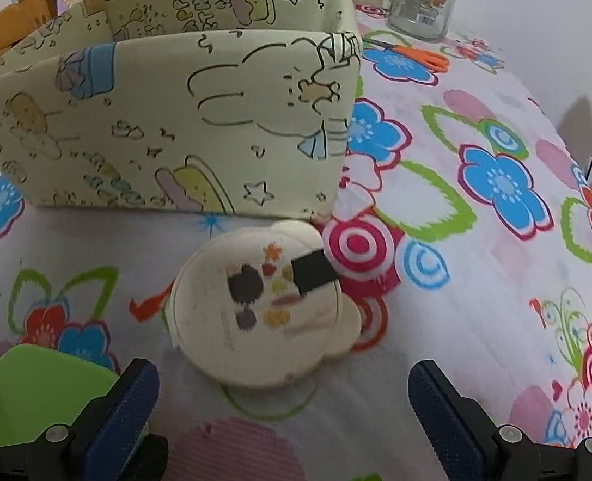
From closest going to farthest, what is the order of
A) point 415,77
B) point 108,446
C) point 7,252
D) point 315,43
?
point 108,446 < point 315,43 < point 7,252 < point 415,77

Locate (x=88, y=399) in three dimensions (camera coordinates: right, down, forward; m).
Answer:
(-0.082, 0.061, 0.102)

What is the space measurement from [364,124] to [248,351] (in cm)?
17.3

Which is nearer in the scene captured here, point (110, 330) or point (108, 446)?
point (108, 446)

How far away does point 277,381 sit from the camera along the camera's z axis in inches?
4.74

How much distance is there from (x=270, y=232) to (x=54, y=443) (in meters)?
0.125

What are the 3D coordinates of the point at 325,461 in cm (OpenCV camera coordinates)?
(1.2, 8.5, 10.9)

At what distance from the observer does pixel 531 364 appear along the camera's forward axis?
5.16 inches

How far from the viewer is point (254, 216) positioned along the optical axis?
0.539 ft

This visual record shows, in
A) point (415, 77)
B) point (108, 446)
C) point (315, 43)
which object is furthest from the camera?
point (415, 77)

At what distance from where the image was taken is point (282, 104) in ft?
0.362

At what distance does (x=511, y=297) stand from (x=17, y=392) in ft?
0.815

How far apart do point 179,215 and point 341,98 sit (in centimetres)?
10.8

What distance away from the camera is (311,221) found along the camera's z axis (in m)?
0.164

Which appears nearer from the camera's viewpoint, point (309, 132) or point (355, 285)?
point (309, 132)

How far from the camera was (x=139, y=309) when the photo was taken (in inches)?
5.60

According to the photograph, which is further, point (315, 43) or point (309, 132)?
point (309, 132)

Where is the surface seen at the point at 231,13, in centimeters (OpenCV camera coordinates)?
(-4.5, -16.8, 20.1)

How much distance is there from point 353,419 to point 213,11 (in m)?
0.267

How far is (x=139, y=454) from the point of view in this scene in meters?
0.086

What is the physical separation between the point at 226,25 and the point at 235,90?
153 mm

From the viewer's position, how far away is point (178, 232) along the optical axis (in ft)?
0.549

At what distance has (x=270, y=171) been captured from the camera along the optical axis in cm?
13.8
